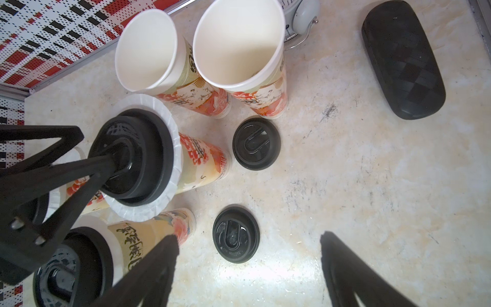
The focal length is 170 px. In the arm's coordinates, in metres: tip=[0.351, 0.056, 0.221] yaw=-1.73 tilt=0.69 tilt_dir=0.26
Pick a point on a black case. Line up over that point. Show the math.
Black case: at (403, 58)
Spot straight below the gripper: (287, 203)
Error right in the picture ≈ 0.160 m
Error up in the picture ≈ 0.185 m
Picture right, in the arm's axes = (cos(yaw), sin(yaw)) = (cos(-1.73), sin(-1.73)) = (-0.159, -0.987)
Picture up, in the arm's axes = (-sin(yaw), cos(yaw)) = (0.987, -0.159)
Move = error right × picture right + error up × picture up = 0.160 × (-0.159, -0.987) + 0.185 × (0.987, -0.159) = (0.157, -0.187) m
Goal = tip + move = (0.351, 0.056) + (0.157, -0.187) = (0.508, -0.131) m
Length of the move = √(0.157² + (-0.187)²) = 0.244 m
Lined up before the move (within 0.02 m)? 0.244 ≥ 0.02, so no
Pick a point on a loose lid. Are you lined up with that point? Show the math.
Loose lid: at (236, 233)
Spot straight below the gripper: (287, 203)
Error right in the picture ≈ -0.088 m
Error up in the picture ≈ -0.051 m
Picture right, in the arm's axes = (cos(yaw), sin(yaw)) = (cos(-1.73), sin(-1.73)) = (-0.159, -0.987)
Picture up, in the arm's axes = (-sin(yaw), cos(yaw)) = (0.987, -0.159)
Move = error right × picture right + error up × picture up = -0.088 × (-0.159, -0.987) + (-0.051) × (0.987, -0.159) = (-0.036, 0.095) m
Goal = tip + move = (0.351, 0.056) + (-0.036, 0.095) = (0.315, 0.151) m
Length of the move = √((-0.036)² + 0.095²) = 0.102 m
Lined up (within 0.02 m)? 0.102 ≥ 0.02, so no
